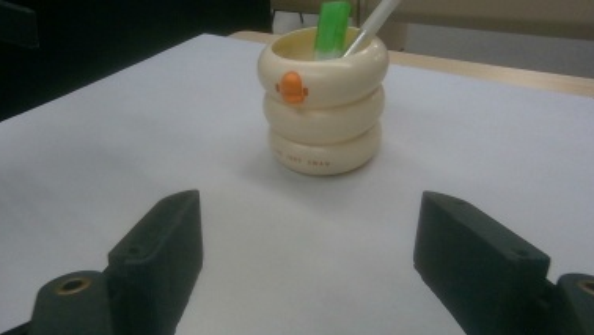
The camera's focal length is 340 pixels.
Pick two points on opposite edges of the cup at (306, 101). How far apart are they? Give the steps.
Real size ≈ 9.5 cm
Endpoints: (264, 101), (384, 101)
Size in pixels = 384 - 264 = 120 px
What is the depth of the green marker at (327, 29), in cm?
27.7
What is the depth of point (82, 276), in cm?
7.0
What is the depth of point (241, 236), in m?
0.256
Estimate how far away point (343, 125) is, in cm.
25.8
